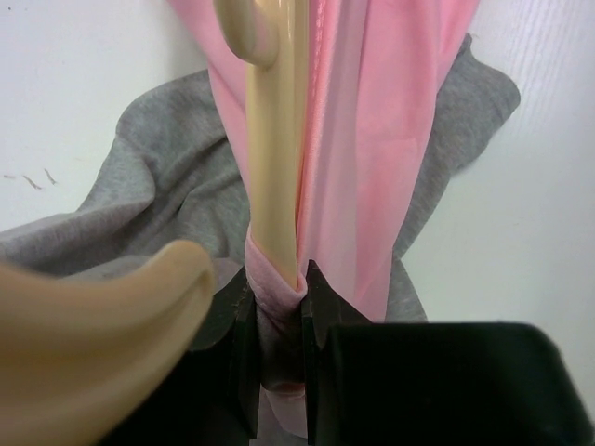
Which would the camera see as farther away: the surface at x=378, y=55 or the surface at x=380, y=337?
surface at x=378, y=55

Which would the camera see as farther away: the surface at x=42, y=144 or the surface at x=266, y=308?
surface at x=42, y=144

Tell me the distance between the camera and the surface at x=90, y=177. Answer in inches. Round it. Leave out the unit.
11

From where this photo was taken, how far away is the surface at x=403, y=236? Answer in inches. Round it. Leave out the unit.
10

